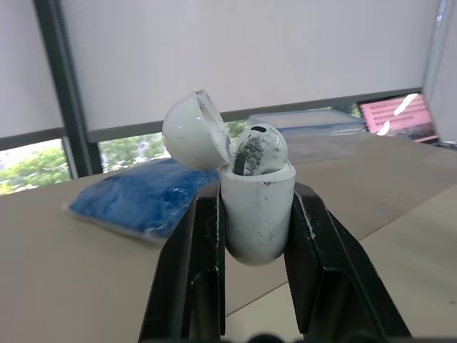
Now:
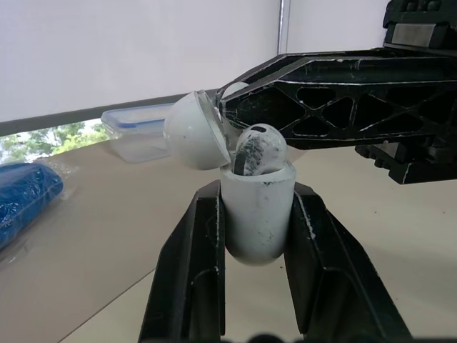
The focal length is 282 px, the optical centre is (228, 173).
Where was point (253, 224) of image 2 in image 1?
moved
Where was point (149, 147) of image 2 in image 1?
[292, 152]
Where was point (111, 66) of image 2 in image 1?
[255, 73]
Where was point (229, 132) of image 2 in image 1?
moved
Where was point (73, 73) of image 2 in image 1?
[224, 80]
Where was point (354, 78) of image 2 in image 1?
out of view
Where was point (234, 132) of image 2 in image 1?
moved
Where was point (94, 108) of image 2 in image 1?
[236, 111]
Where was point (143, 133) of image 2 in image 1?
[289, 139]
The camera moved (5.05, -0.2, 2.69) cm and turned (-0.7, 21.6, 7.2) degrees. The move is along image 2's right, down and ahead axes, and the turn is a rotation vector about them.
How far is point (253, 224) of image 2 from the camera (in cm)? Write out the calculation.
In image 1: it moved, so can't triangulate
Depth ≈ 7.2 cm
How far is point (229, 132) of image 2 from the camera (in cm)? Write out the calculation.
In image 1: it moved, so can't triangulate
Depth ≈ 8.2 cm
